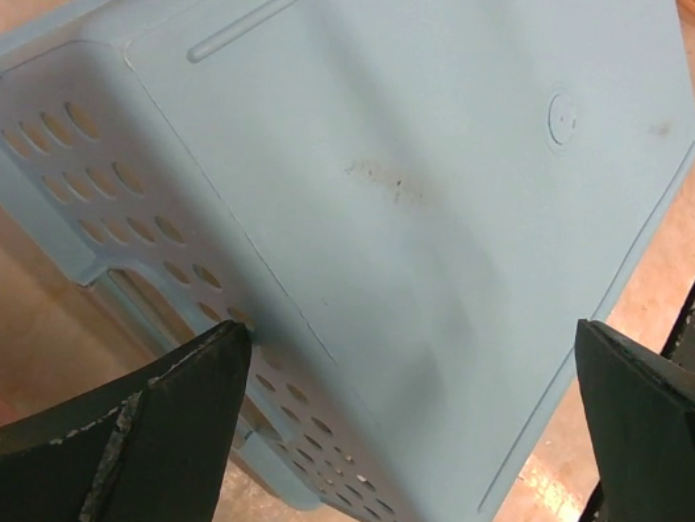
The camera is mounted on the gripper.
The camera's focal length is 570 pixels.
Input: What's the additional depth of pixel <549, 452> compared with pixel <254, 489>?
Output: about 7.2 cm
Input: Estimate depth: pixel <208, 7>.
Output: about 12.8 cm
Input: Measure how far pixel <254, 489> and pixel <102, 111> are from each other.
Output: about 17.9 cm
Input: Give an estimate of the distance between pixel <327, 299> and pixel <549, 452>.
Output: about 23.6 cm
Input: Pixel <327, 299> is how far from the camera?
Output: about 14.9 cm
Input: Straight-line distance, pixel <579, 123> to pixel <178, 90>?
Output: about 15.3 cm
